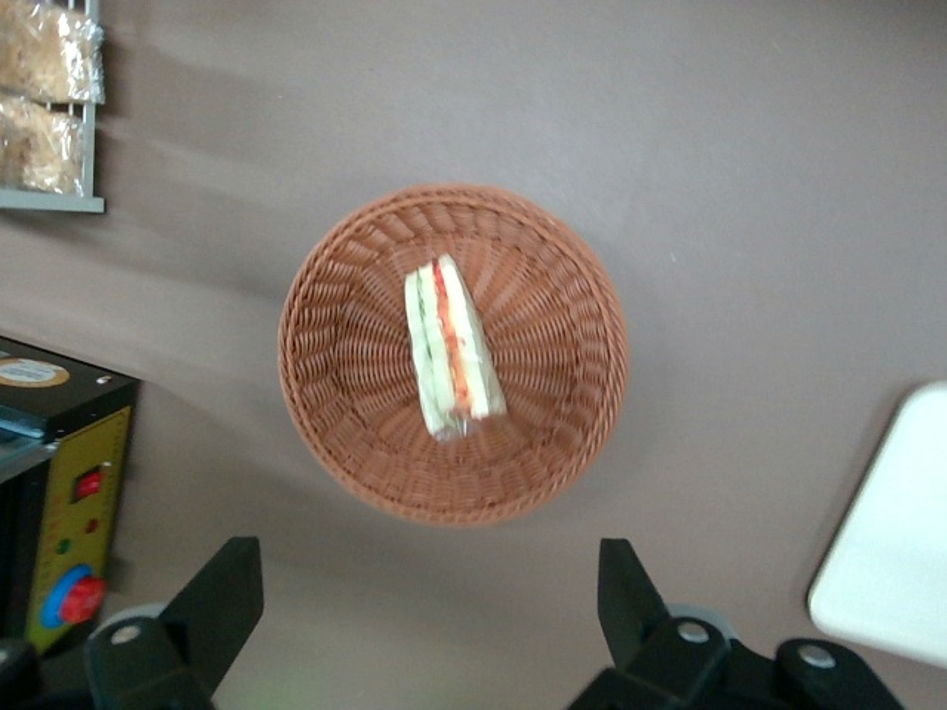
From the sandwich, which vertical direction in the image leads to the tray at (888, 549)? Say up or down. down
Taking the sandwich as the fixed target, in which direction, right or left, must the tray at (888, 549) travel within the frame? left
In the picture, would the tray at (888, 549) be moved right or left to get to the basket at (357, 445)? left
